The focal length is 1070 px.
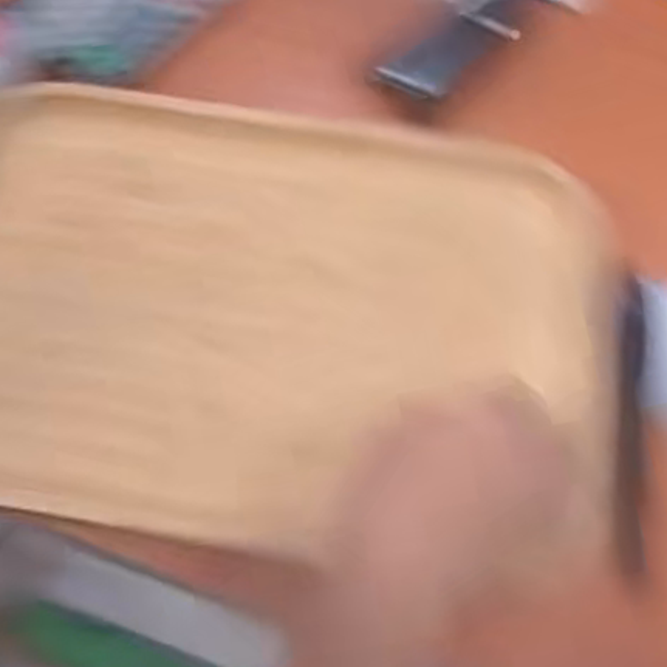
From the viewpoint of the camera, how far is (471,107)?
2.020 ft

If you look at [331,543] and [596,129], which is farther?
[596,129]

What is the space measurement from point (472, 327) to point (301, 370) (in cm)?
9.1

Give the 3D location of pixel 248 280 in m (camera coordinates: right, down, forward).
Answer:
(-0.046, -0.029, 0.568)

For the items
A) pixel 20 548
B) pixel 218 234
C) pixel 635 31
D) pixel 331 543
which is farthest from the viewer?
pixel 20 548

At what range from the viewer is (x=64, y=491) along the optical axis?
1.697 ft

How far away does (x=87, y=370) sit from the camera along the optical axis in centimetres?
54.4

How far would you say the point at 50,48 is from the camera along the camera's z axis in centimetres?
60.2

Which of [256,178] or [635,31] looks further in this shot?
[635,31]

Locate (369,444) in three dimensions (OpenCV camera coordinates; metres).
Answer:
(0.016, 0.051, 0.521)

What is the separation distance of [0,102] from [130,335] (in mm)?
156

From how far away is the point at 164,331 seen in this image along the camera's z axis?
55.5 centimetres

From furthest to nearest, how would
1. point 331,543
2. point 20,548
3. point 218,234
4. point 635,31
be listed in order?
point 20,548, point 635,31, point 218,234, point 331,543

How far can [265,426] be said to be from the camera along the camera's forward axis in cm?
53.7

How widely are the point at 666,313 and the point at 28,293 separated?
0.33 metres

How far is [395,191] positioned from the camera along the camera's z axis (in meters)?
0.59

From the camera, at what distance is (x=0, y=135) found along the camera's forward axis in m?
0.58

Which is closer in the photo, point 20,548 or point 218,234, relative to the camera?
point 218,234

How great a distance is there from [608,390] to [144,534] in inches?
9.40

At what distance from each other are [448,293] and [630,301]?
97mm

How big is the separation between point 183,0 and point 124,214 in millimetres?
143

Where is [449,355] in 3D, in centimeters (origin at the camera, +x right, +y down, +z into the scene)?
(5.7, 0.9, 54.8)

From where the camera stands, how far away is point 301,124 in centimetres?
59.3
